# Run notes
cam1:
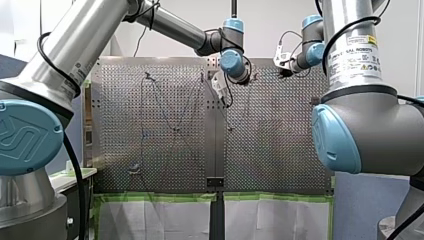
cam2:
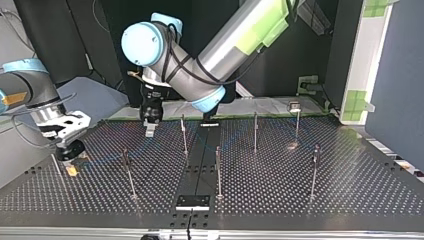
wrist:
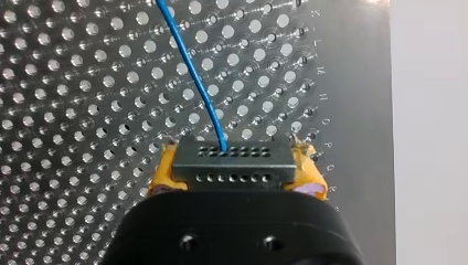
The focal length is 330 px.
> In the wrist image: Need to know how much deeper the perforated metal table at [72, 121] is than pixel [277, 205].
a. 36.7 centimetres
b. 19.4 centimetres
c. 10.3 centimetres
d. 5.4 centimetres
b
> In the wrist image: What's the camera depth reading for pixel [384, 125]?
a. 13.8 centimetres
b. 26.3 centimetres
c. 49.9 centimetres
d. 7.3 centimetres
b
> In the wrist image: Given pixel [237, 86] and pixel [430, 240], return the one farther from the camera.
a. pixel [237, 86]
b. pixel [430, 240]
b
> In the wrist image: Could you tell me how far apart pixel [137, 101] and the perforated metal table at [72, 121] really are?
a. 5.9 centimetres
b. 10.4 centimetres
a
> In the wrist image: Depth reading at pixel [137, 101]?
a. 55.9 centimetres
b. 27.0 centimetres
b
